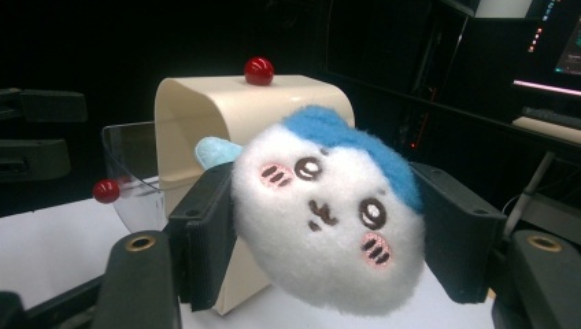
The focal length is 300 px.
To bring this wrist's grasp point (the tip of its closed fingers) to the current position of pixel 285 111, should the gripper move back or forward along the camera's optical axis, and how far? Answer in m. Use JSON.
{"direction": "forward", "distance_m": 0.132}

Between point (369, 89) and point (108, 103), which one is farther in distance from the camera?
point (369, 89)

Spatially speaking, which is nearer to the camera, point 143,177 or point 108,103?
point 143,177

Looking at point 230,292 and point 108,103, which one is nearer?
point 230,292

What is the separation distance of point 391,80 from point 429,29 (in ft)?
1.990

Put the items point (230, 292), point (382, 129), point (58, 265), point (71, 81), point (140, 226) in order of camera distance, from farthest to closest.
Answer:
point (382, 129), point (71, 81), point (58, 265), point (230, 292), point (140, 226)

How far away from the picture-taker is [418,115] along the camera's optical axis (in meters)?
2.030

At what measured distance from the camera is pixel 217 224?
0.072 metres

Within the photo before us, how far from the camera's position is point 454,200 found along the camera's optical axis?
71 millimetres

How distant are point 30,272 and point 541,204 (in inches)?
73.91

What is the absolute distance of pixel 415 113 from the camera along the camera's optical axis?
6.537 ft

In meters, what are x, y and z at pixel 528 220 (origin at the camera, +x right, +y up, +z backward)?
(1.197, -0.280, -1.491)

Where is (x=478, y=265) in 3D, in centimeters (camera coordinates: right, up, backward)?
(4.3, -2.3, -6.8)

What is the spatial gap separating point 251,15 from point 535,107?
143.3 centimetres

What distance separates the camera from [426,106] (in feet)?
3.674

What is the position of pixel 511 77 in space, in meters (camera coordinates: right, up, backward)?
(1.209, 0.477, -1.618)

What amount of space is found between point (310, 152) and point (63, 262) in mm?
357

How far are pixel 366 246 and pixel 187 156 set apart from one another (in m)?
0.281

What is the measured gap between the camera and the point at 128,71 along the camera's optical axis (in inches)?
40.18

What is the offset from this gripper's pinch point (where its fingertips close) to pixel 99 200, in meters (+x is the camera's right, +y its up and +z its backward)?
(-0.144, -0.019, -0.096)

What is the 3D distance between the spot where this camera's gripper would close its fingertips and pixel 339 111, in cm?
19.6

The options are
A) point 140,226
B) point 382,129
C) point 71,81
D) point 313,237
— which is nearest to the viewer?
point 313,237

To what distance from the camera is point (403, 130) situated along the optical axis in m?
1.957

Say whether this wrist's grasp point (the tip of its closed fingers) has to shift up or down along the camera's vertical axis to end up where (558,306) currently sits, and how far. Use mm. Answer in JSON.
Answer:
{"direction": "down", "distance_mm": 16}

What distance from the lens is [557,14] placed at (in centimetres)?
121.7

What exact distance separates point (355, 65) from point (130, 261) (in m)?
1.462

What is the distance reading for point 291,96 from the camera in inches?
10.16
